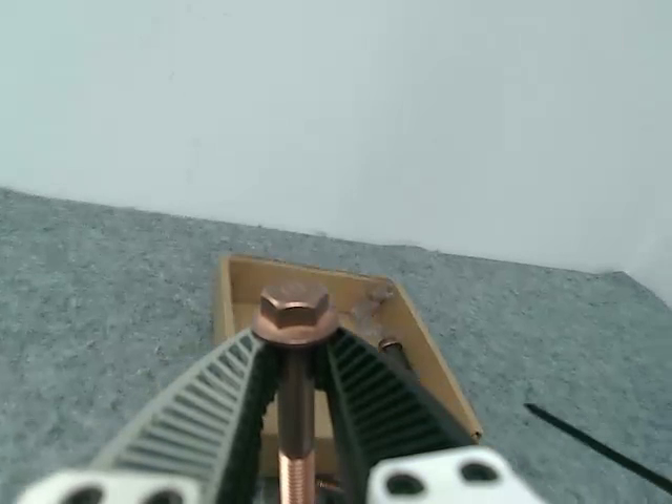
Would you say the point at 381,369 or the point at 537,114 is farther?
the point at 537,114

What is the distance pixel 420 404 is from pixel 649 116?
1.998ft

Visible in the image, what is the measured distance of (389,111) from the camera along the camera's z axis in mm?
467

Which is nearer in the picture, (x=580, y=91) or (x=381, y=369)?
(x=381, y=369)

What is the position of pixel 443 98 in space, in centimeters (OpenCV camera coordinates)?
(10.9, -15.7, 47.3)

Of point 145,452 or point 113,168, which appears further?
point 113,168

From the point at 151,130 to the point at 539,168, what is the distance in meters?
0.43

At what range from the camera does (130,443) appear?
8.1 centimetres

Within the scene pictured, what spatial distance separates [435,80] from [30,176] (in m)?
0.38

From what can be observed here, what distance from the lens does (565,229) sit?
2.096 ft

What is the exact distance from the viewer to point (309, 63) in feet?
1.38

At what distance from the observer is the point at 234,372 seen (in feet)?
0.33

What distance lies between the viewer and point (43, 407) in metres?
0.27

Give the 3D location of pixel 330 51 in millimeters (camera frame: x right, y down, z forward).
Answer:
(-3, -180, 419)

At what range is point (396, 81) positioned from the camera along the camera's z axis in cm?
45.0

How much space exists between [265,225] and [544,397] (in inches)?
12.73

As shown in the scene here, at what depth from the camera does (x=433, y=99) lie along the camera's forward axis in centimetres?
47.1
